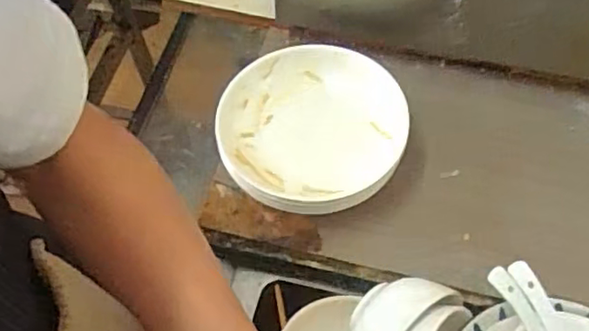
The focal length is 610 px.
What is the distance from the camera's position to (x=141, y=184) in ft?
1.059

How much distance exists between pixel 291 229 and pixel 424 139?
6.39 inches

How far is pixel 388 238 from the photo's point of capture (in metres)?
0.571

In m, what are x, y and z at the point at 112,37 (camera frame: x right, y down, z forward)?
(-0.342, -0.242, 1.155)

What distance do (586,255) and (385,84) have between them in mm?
240

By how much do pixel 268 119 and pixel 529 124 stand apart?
265 mm

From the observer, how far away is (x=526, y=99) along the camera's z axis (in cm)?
63.7

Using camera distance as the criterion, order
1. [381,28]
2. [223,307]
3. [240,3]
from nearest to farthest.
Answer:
[223,307] → [381,28] → [240,3]

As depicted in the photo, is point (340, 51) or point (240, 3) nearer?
point (340, 51)

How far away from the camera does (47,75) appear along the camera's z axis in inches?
12.10

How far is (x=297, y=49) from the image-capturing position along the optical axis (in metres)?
0.616

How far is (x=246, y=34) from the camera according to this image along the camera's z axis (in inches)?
29.26

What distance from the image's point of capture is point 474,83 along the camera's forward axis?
0.655 metres

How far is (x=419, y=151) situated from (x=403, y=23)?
0.128 meters

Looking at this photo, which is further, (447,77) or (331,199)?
(447,77)

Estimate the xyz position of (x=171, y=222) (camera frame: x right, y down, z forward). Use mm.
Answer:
(-62, 29, 311)

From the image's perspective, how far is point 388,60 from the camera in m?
0.654

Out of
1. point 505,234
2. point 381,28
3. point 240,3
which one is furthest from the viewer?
point 240,3

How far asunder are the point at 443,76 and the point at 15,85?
0.480m

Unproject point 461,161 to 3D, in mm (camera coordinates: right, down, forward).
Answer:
(164, -4, 604)

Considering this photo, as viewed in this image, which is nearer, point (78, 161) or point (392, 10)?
point (78, 161)

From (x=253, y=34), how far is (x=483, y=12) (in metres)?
0.281

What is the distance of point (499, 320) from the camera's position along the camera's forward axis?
51.1cm
